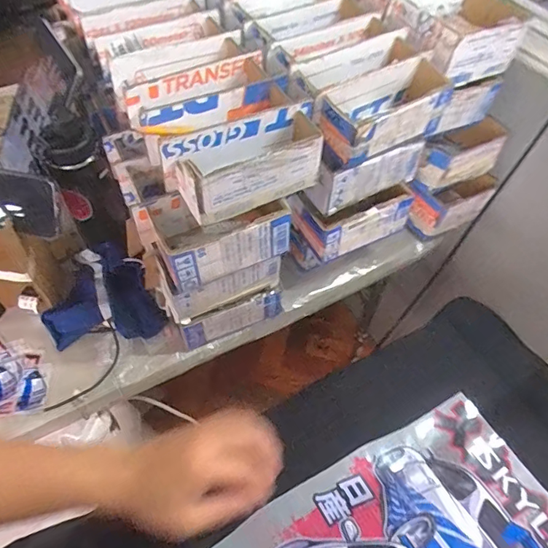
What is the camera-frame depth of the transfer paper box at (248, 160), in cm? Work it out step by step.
Edges: (187, 205), (321, 133)
Actual size parallel to the image plane ≈ 17.1 cm
Apparent size = sqrt((321 - 187)^2 + (205 - 133)^2) = 152 px
Focal length ≈ 450 px
Depth = focal length * actual size / apparent size = 450 * 17.1 / 152 = 50.6 cm
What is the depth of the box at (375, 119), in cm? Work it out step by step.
Edges: (323, 137), (450, 84)
Actual size parallel to the image plane ≈ 17.3 cm
Apparent size = sqrt((450 - 323)^2 + (137 - 84)^2) = 138 px
Depth = focal length * actual size / apparent size = 450 * 17.3 / 138 = 56.4 cm
